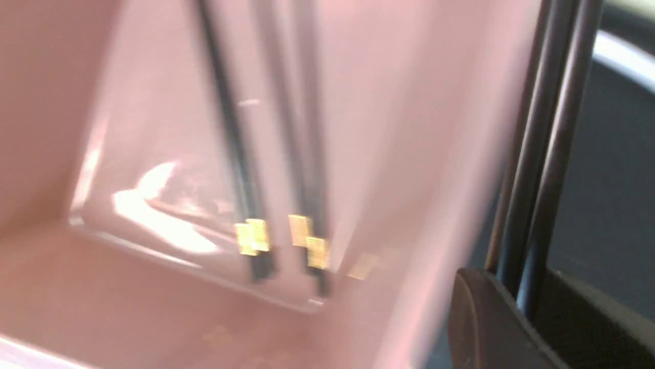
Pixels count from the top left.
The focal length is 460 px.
What's the depth of the held chopsticks seen at column 537, row 154 in this frame?
1) 49 millimetres
2) 105 millimetres
Answer: 2
Distance of the spot at pixel column 337, row 243 from the lens?
1) 302 millimetres
2) 198 millimetres
Answer: 1
Compute the depth of the spot at pixel column 392, row 174 in camera coordinates.
1) 135 millimetres
2) 1059 millimetres
3) 534 millimetres
4) 269 millimetres
Answer: 4
What distance is the spot at pixel column 244, row 183 from the camera at?
1) 39 millimetres
2) 295 millimetres
3) 77 millimetres
4) 150 millimetres
Answer: 2
